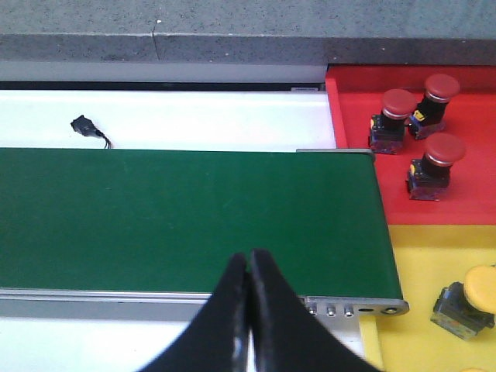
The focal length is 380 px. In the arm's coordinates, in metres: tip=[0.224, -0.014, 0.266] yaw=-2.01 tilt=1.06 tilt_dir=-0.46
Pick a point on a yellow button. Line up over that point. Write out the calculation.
Yellow button: pixel (479, 286)
Where the gripper would land: below the picture
Offset right in the picture ≈ 0.174 m
Offset up in the picture ≈ 0.073 m
Picture right, in the arm's axes = (cos(yaw), sin(yaw)) = (cos(-2.01), sin(-2.01)) = (-0.425, -0.905)
Picture up, in the arm's axes = (-sin(yaw), cos(yaw)) = (0.905, -0.425)
Move = offset right · picture right + offset up · picture up = 0.174 · (-0.425, -0.905) + 0.073 · (0.905, -0.425) = (-0.008, -0.188) m
Goal = tip + move = (0.224, -0.014) + (-0.008, -0.188) = (0.216, -0.202) m
Distance to move = √((-0.008)² + (-0.188)²) = 0.188 m
Lined up before moving (within 0.02 m)? 0.188 ≥ 0.02, so no
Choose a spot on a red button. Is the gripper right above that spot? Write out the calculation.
Red button: pixel (445, 147)
Where the gripper would land: below the picture
Offset right in the picture ≈ 0.195 m
Offset up in the picture ≈ 0.214 m
Picture right, in the arm's axes = (cos(yaw), sin(yaw)) = (cos(-2.01), sin(-2.01)) = (-0.425, -0.905)
Picture up, in the arm's axes = (-sin(yaw), cos(yaw)) = (0.905, -0.425)
Move = offset right · picture right + offset up · picture up = 0.195 · (-0.425, -0.905) + 0.214 · (0.905, -0.425) = (0.111, -0.267) m
Goal = tip + move = (0.224, -0.014) + (0.111, -0.267) = (0.335, -0.281) m
Distance to move = √(0.111² + (-0.267)²) = 0.289 m
Lined up (within 0.02 m)? 0.289 ≥ 0.02, so no
